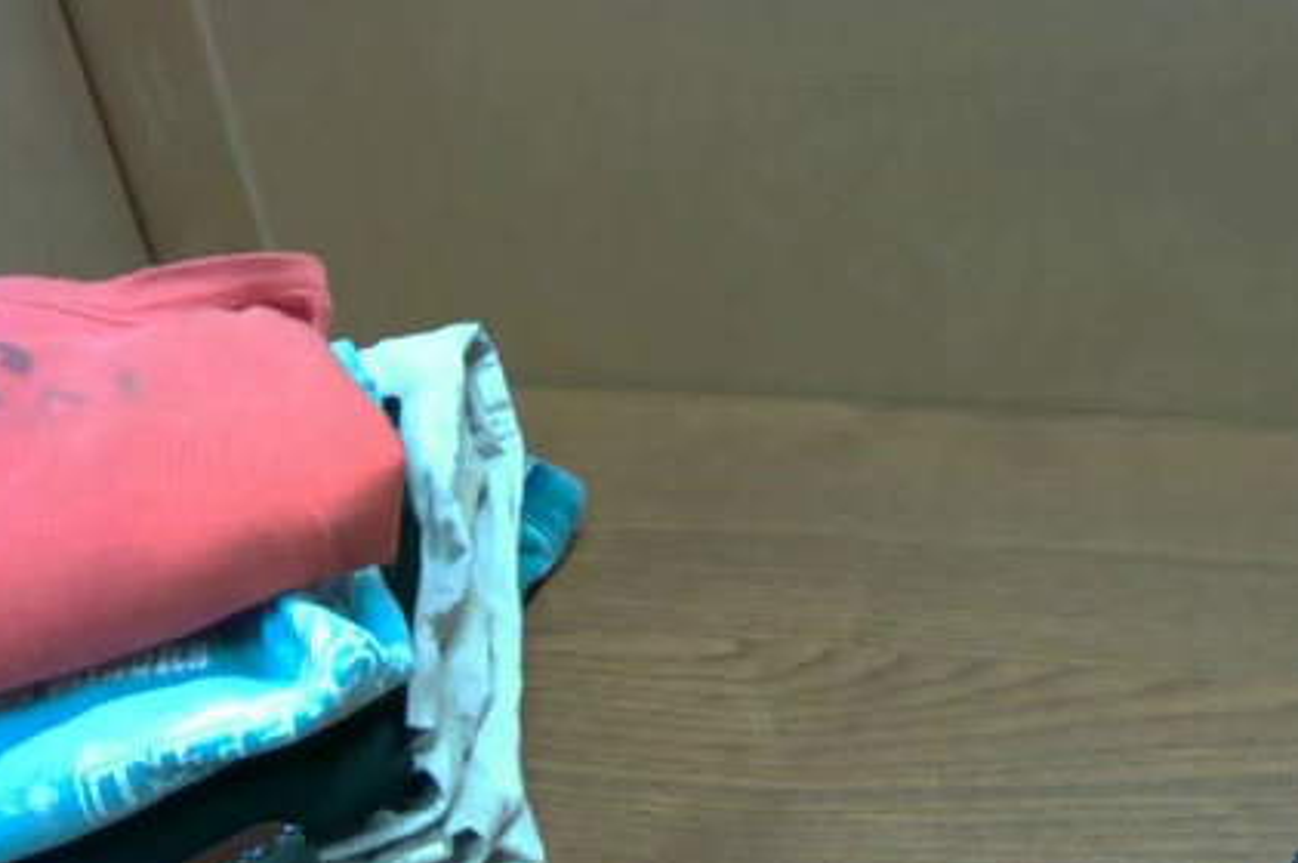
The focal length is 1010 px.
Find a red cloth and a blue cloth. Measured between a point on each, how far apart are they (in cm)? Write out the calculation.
Red cloth: pixel (109, 448), depth ≈ 22.4 cm
Blue cloth: pixel (69, 753), depth ≈ 21.5 cm
Difference in the image plane ≈ 6.7 cm
Depth difference = 22.4 - 21.5 = 0.9 cm
Total distance = √(difference in the image plane² + depth difference²) = √(6.7² + 0.9²) = 6.8 cm
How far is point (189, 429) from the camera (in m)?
0.234
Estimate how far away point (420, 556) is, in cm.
34.3
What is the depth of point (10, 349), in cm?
24.1
